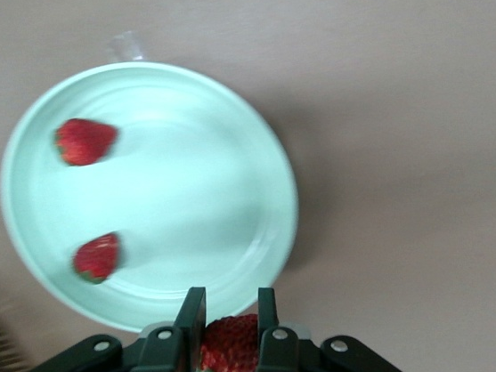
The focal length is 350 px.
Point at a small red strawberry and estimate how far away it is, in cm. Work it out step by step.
Location: (84, 140)
Opposite edges: (86, 119), (86, 165)
Span in pixels = 165 - 119 = 46 px
Real span ≈ 2.9 cm
Depth = focal length · real span / span in pixels = 350 · 2.9 / 46 = 22.1 cm
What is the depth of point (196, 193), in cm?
25.0
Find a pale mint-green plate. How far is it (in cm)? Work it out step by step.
Location: (194, 189)
Opposite edges: (3, 215), (291, 172)
Span in pixels = √((291 - 3)² + (215 - 172)²) = 291 px
Real span ≈ 19.7 cm
Depth = focal length · real span / span in pixels = 350 · 19.7 / 291 = 23.7 cm
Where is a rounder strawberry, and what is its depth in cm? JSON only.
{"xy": [230, 349], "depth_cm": 14.9}
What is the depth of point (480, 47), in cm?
22.7
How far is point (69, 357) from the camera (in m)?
0.103
